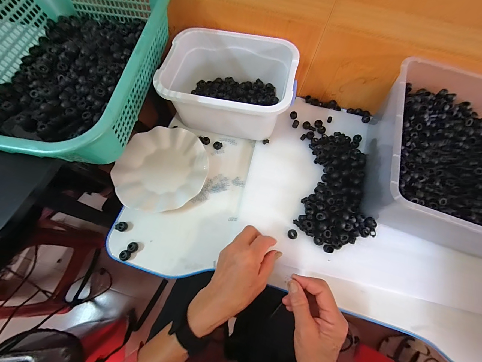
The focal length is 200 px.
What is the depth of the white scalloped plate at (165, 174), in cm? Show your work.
Opposite edges: (110, 171), (208, 170)
Physical size ≈ 20.0 cm
Size in the image = √((208 - 110)² + (171 - 170)²) = 98 px
Depth = focal length × physical size / size in the image = 200 × 20.0 / 98 = 40.8 cm
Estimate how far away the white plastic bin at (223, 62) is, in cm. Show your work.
Opposite edges: (156, 71), (293, 94)
Physical size ≈ 29.5 cm
Size in the image = √((293 - 156)² + (94 - 71)²) = 139 px
Depth = focal length × physical size / size in the image = 200 × 29.5 / 139 = 42.4 cm
